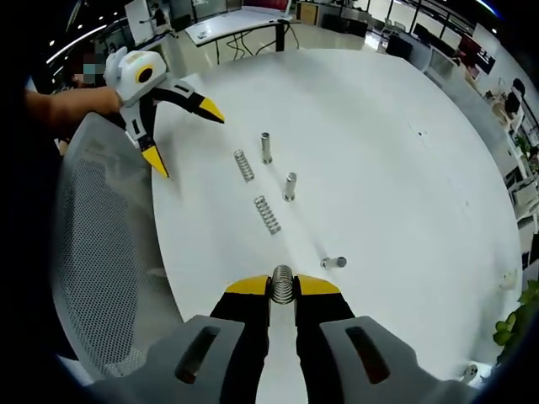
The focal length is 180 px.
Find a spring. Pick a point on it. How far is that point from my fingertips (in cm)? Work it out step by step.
Where the fingertips would meet: pixel (281, 280), depth ~ 12.5 cm
Spring: pixel (263, 208), depth ~ 23.9 cm
Ahead = object depth - fingertip depth = 23.9 - 12.5 = 11.4 cm
Right of the fingertips ~ -2.2 cm
Down from the fingertips ~ -4.9 cm
Total distance = sqrt(ahead**2 + right**2 + down**2) = sqrt(11.4**2 + (-2.2)**2 + (-4.9)**2) = 12.6 cm
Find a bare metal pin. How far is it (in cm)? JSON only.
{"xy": [328, 263], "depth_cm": 19.2}
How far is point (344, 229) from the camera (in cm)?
22.8
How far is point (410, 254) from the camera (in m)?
0.21
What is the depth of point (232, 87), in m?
0.36
